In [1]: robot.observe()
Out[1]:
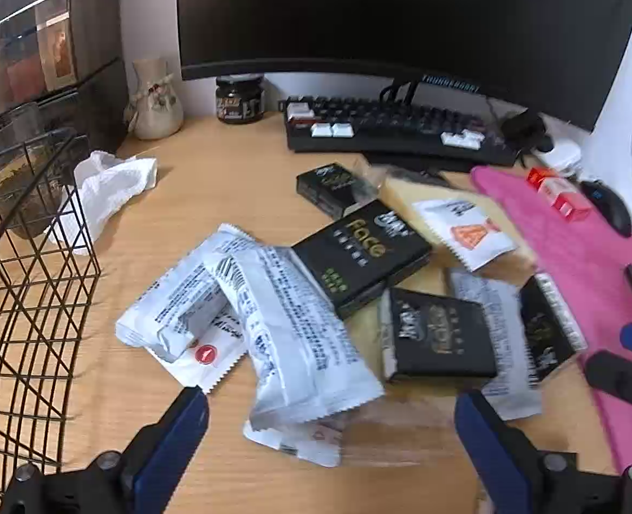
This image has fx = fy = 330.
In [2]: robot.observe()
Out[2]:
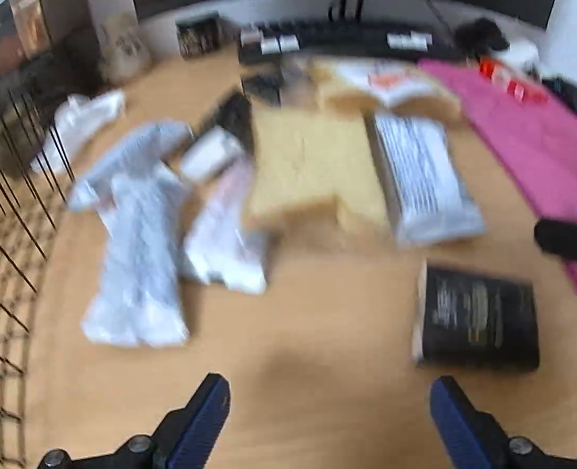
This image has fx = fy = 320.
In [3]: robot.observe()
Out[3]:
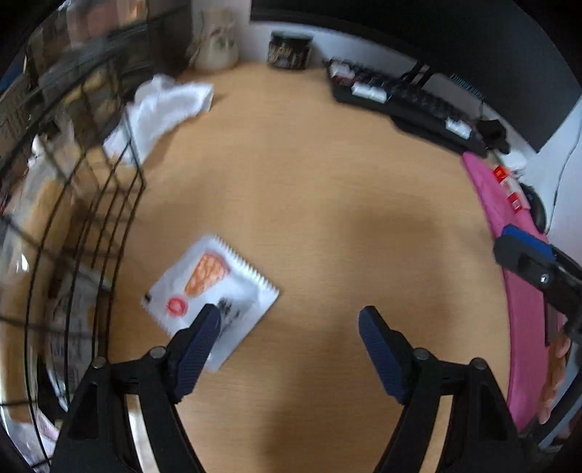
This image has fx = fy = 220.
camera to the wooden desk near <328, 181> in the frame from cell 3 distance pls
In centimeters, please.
17.6
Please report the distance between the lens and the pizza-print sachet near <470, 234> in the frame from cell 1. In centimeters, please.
20.9
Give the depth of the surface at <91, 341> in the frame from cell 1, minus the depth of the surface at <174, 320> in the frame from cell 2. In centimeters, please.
3.5
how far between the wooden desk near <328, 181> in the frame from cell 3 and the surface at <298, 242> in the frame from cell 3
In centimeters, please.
6.3
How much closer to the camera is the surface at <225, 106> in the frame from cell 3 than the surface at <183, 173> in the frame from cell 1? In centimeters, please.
12.1
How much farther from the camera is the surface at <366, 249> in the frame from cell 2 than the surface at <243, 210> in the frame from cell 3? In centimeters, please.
2.6
